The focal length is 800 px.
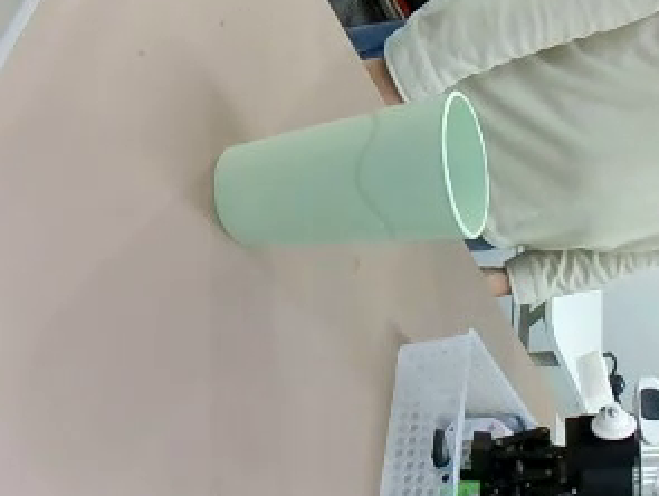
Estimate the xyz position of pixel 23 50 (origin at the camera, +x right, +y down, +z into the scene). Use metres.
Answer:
(-0.154, -0.100, 0.378)

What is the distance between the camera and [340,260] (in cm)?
66.5

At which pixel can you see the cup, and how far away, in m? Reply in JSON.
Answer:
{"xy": [338, 184], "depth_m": 0.466}

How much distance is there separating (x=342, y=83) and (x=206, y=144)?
0.222 m

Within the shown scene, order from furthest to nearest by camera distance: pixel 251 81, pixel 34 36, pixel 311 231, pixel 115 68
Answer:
1. pixel 251 81
2. pixel 311 231
3. pixel 115 68
4. pixel 34 36

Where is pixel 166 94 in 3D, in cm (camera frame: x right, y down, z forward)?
(-10.0, -9.3, 47.9)

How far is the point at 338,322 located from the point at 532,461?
0.706 ft

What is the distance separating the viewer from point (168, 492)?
1.443 ft

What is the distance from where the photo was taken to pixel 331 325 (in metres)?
0.637

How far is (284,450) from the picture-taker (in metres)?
0.554

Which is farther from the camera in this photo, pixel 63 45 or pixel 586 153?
pixel 586 153

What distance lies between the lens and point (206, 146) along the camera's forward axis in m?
0.511

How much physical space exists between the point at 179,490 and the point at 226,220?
0.566ft

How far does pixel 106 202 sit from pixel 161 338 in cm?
8.5

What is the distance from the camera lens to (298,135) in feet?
1.631

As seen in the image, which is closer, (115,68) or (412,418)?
(115,68)

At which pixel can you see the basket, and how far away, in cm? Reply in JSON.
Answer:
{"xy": [418, 443], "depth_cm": 69.5}

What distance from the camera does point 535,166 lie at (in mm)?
932

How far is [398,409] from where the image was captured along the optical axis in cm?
72.4
